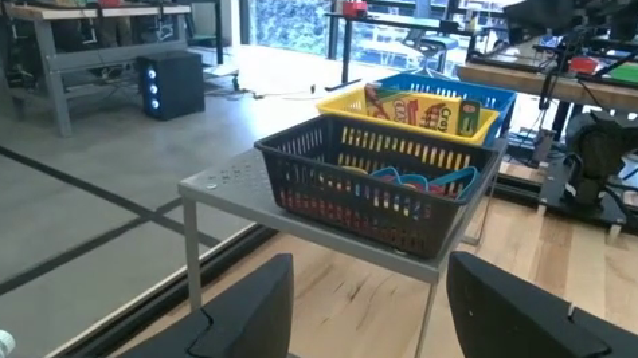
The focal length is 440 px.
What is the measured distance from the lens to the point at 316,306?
0.467 meters

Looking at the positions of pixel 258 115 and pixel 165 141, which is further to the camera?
pixel 258 115

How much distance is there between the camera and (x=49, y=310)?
5.249 feet

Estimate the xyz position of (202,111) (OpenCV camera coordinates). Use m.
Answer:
(-1.019, -0.586, 3.882)

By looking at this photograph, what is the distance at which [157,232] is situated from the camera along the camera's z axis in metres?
2.112

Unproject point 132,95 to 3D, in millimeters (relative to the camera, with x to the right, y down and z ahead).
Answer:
(-1752, -781, 4187)

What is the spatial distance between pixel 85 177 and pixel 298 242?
7.964 ft

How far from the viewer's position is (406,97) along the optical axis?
0.439m

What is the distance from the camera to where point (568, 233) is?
2.068 ft

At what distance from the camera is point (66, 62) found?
3.154 m

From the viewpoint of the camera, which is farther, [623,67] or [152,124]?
[152,124]

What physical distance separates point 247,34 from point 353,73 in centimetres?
132.4

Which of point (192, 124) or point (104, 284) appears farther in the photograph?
point (192, 124)

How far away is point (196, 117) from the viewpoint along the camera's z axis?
373.4cm

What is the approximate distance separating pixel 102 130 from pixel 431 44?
3.118m

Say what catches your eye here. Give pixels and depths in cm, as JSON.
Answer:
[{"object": "black basket", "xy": [361, 205], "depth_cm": 28.9}]

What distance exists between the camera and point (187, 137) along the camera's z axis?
329.6 cm

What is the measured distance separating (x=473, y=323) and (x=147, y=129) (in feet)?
11.791
